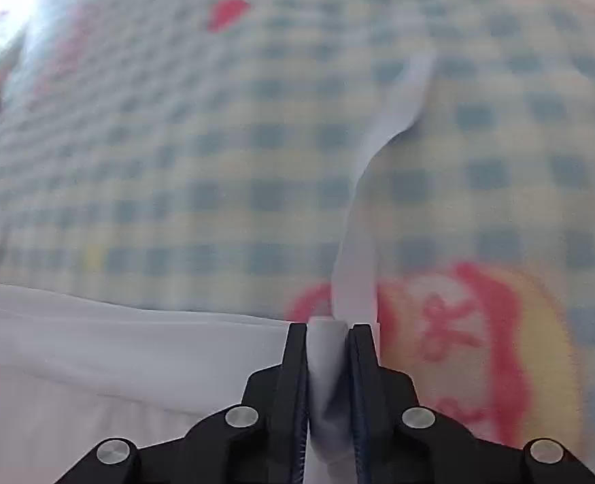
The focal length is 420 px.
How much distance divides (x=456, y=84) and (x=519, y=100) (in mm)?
30

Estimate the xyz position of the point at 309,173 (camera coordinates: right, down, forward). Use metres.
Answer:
(0.005, -0.029, 0.177)

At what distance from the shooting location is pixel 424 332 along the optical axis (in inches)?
5.34

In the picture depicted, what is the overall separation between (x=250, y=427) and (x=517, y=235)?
10.8cm

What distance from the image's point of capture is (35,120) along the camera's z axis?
339 millimetres

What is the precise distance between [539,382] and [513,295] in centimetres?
3.1

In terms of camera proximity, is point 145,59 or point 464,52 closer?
point 464,52

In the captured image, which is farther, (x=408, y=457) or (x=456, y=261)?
(x=456, y=261)

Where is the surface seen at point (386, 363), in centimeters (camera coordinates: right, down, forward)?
(3.0, 4.2, 13.8)

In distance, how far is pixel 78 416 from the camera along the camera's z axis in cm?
17.3

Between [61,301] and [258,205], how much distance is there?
13.5 centimetres

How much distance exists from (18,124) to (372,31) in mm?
374

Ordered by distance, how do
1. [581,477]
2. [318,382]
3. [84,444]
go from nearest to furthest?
[581,477] → [318,382] → [84,444]

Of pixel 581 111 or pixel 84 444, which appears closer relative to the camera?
pixel 581 111

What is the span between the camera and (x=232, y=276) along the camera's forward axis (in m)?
0.172

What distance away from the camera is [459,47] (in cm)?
17.1

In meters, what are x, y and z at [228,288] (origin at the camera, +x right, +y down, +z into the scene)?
(-0.029, 0.019, 0.170)

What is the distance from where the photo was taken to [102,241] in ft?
0.709

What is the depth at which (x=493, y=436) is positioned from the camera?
0.370 ft

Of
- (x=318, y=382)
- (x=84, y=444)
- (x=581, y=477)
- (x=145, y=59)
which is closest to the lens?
(x=581, y=477)

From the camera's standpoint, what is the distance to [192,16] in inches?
10.89

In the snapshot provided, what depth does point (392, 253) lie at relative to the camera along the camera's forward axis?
0.151 meters

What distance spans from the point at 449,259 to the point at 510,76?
87 mm
